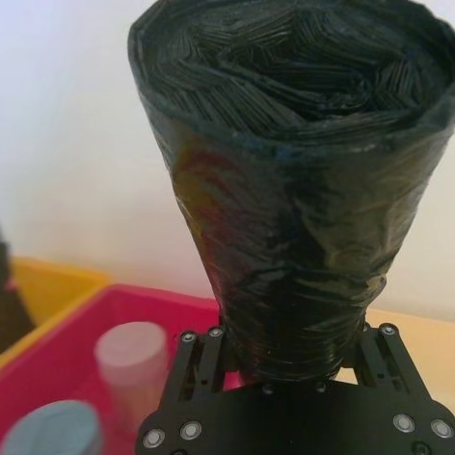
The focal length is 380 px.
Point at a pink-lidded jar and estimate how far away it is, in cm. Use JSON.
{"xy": [130, 351], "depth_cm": 28.1}
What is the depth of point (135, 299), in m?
0.373
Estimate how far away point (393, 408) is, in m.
0.108
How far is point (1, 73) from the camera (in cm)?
38.7
